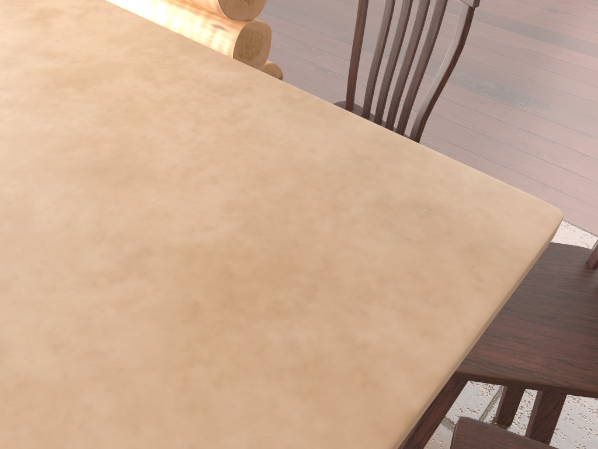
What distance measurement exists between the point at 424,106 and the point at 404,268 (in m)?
0.86

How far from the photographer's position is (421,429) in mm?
1348

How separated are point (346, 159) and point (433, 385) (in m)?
0.40

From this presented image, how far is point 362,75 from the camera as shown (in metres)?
3.50

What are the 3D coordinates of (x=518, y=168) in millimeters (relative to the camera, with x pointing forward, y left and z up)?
(2785, -1182, 303)

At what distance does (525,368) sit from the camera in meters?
1.02

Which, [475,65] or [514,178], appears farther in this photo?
[475,65]

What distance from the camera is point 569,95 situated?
3.29 metres

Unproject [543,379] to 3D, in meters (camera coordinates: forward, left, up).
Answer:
(1.00, -0.47, -0.30)

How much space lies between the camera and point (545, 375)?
1006 mm

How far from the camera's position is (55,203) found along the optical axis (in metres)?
0.78

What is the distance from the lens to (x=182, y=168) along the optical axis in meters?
0.83

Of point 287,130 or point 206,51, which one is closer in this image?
point 287,130

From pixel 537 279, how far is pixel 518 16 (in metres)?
3.64

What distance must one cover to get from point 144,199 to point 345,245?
31 centimetres

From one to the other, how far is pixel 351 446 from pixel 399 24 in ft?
4.02

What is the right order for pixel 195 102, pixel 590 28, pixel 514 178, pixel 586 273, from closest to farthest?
pixel 195 102 → pixel 586 273 → pixel 514 178 → pixel 590 28

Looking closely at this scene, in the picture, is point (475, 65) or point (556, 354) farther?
point (475, 65)

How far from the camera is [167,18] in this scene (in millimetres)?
3346

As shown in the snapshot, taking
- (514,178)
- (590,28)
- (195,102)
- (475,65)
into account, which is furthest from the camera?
(590,28)

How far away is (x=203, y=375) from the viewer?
575mm

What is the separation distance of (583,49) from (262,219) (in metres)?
3.83

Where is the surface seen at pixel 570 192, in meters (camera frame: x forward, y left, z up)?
(2.64, -1.38, 0.16)
